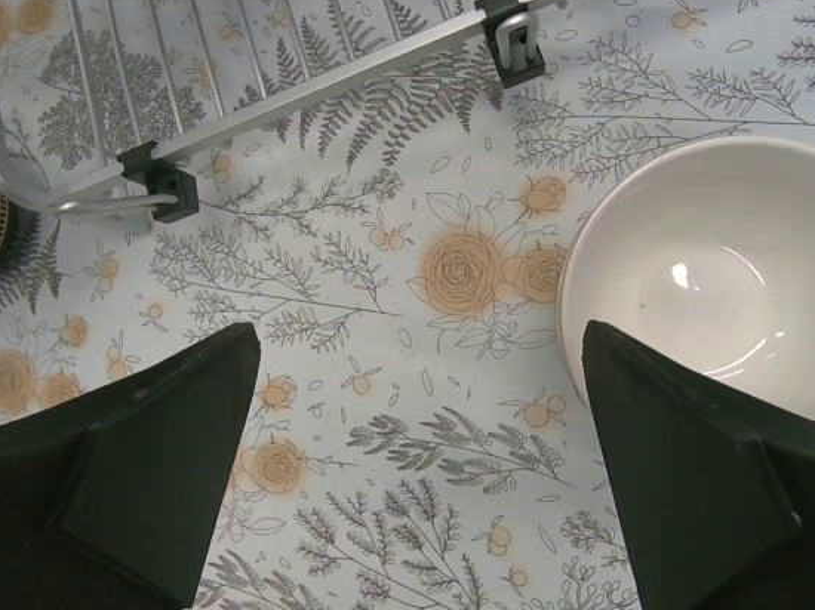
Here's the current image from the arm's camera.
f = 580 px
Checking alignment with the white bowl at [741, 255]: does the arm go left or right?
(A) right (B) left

A

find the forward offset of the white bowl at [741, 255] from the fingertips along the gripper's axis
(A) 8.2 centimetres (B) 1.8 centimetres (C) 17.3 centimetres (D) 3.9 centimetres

A

